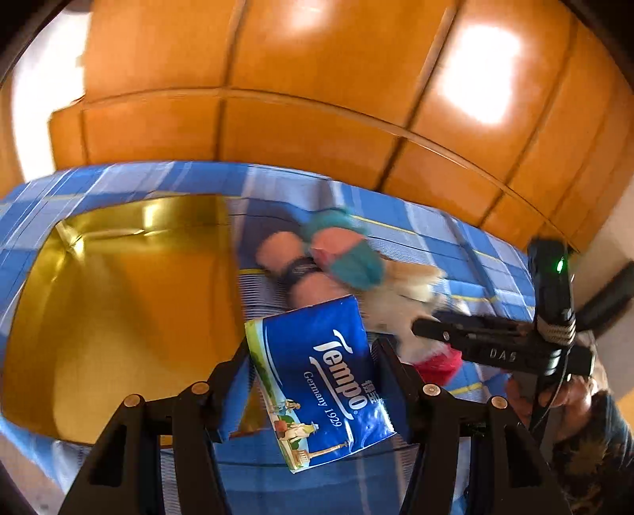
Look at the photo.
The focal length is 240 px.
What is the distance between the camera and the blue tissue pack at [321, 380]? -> 10 cm
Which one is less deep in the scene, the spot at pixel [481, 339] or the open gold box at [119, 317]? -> the spot at pixel [481, 339]
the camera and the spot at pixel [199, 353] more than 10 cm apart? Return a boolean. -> true
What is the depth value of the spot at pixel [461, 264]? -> 44 cm
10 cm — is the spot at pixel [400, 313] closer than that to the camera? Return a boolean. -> false
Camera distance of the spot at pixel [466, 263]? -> 45 cm
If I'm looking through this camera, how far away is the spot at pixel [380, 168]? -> 51 cm
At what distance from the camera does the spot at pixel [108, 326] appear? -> 18 cm
